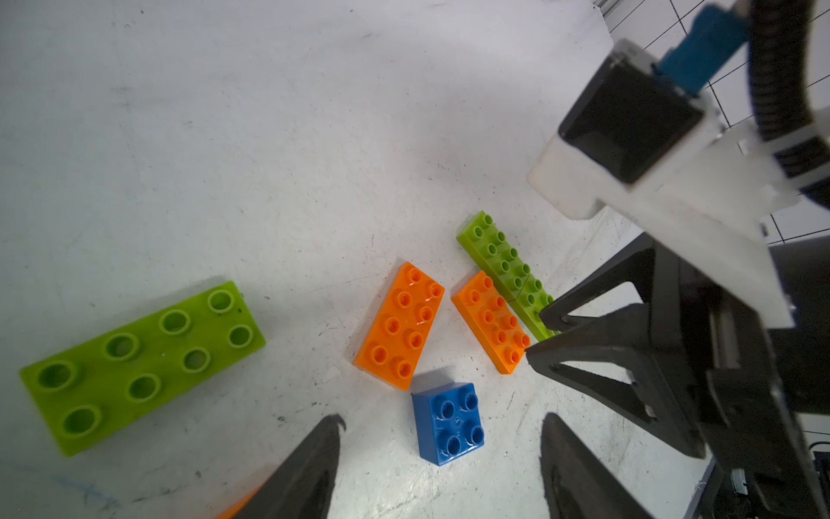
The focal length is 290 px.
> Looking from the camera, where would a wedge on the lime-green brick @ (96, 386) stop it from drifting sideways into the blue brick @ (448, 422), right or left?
right
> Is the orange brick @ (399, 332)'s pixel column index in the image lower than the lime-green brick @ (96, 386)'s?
no
